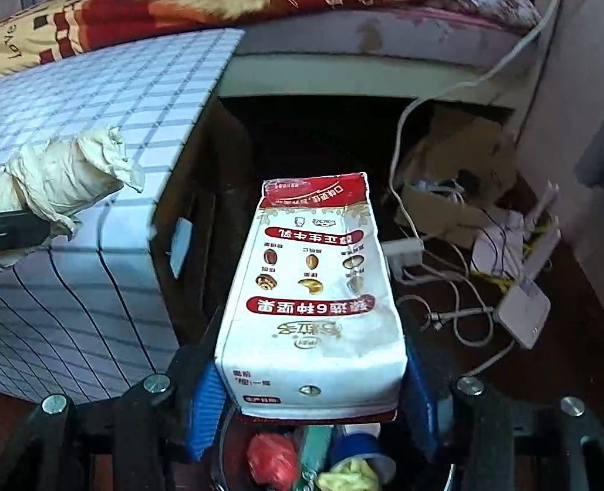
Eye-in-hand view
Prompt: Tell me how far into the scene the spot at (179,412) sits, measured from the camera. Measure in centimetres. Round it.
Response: 7 cm

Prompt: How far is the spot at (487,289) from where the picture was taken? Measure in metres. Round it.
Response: 0.70 m

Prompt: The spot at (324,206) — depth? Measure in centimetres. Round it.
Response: 15 cm

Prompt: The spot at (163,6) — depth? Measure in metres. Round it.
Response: 0.55 m

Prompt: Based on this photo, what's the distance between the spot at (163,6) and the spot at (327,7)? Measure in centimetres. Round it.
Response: 32 cm

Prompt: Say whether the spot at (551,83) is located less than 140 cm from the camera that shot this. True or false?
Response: true

